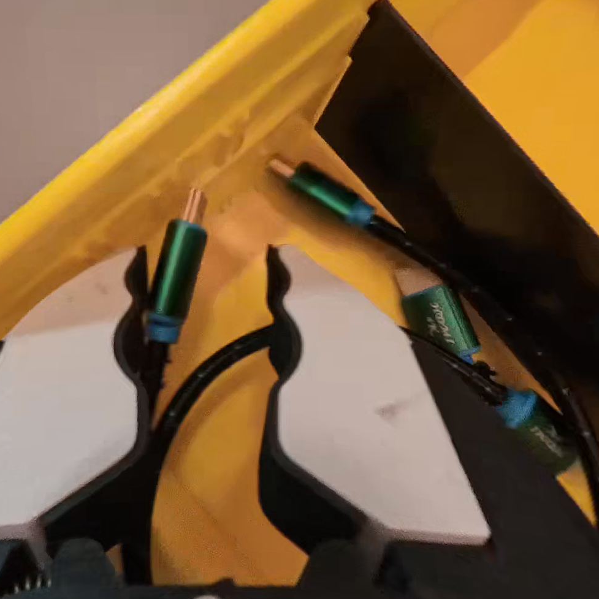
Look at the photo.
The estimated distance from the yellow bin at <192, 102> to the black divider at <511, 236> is eleven centimetres.
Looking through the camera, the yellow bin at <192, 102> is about nine centimetres away.
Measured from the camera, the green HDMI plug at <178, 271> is thirteen centimetres away.
